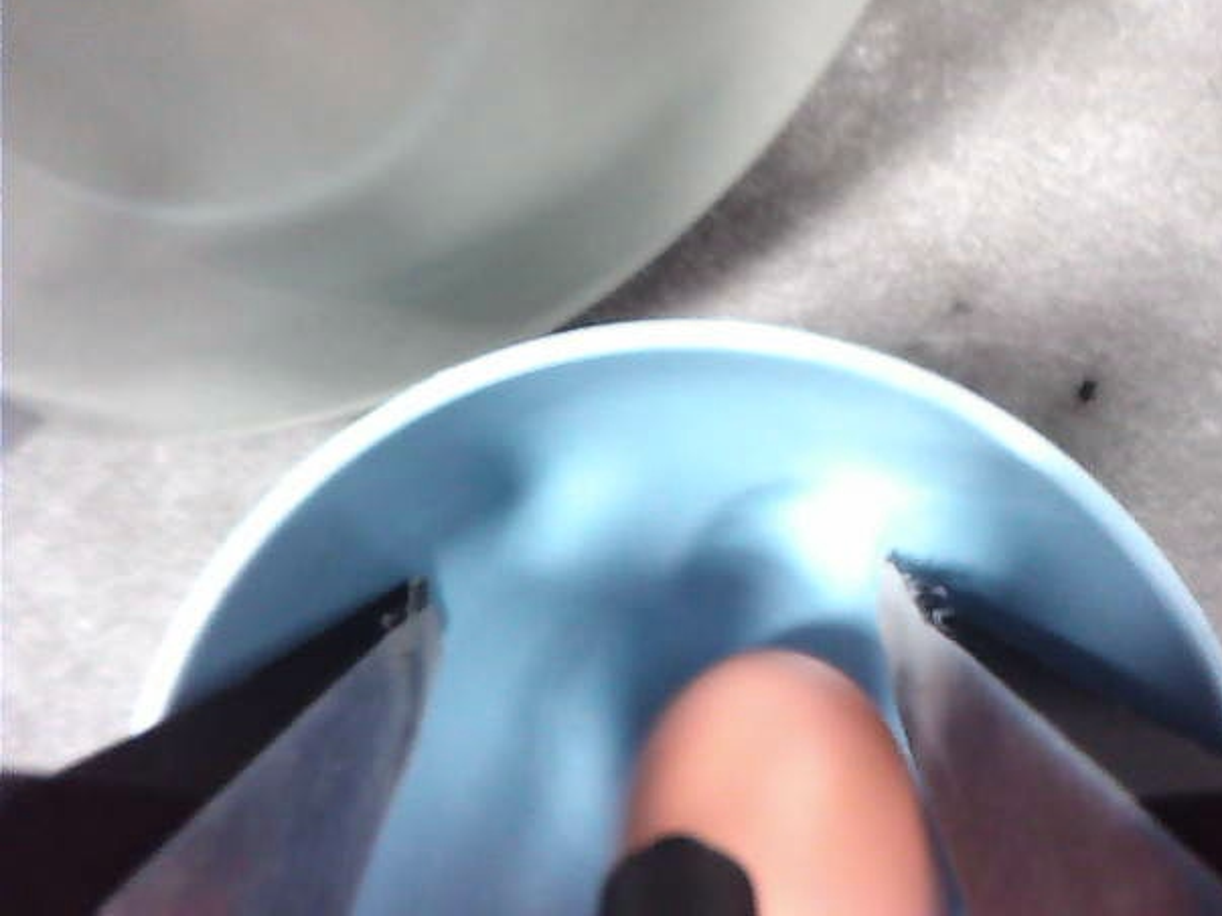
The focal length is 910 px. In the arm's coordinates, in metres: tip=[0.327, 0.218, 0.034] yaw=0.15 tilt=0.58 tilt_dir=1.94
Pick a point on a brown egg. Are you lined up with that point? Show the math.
Brown egg: pixel (781, 775)
Going straight down, the gripper lands at: (669, 603)
Offset right in the image: about 0.017 m
Offset up in the image: about -0.021 m
Image right, in the arm's axes = (cos(yaw), sin(yaw)) = (cos(0.15), sin(0.15)) = (0.989, 0.149)
Image up, in the arm's axes = (-sin(yaw), cos(yaw)) = (-0.149, 0.989)
Move = offset right * image right + offset up * image up = 0.017 * (0.989, 0.149) + (-0.021) * (-0.149, 0.989) = (0.020, -0.018) m
Goal = tip + move = (0.327, 0.218) + (0.020, -0.018) = (0.347, 0.200) m
Length of the move = sqrt(0.020^2 + (-0.018)^2) = 0.027 m
Lined up (within 0.02 m)? 0.027 >= 0.02, so no
